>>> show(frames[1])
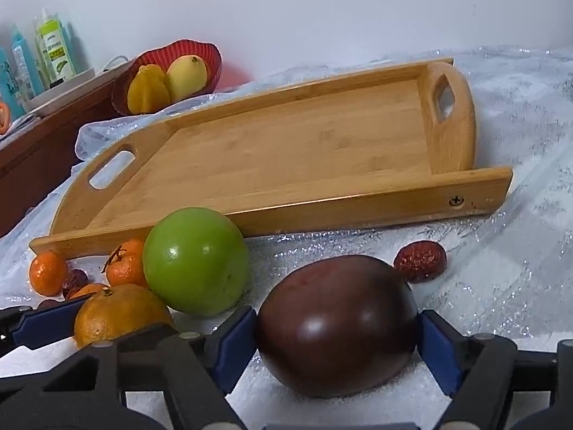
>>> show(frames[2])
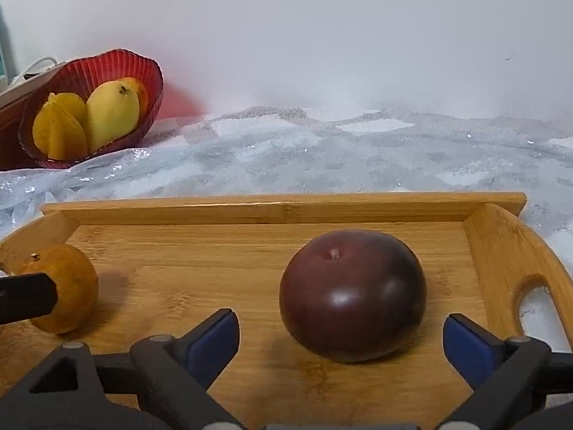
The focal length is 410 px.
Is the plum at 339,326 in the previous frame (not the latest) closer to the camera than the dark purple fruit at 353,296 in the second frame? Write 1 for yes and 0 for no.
1
